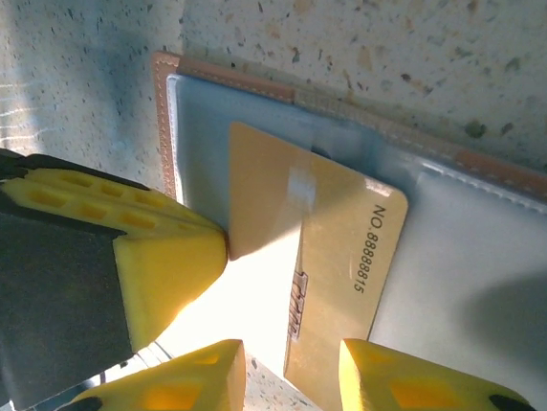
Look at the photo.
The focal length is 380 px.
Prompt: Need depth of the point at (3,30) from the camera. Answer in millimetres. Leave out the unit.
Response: 243

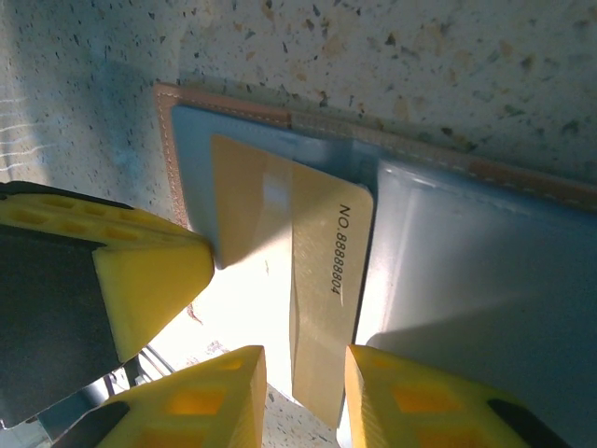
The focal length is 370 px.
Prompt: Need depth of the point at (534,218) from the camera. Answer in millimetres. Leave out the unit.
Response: 62

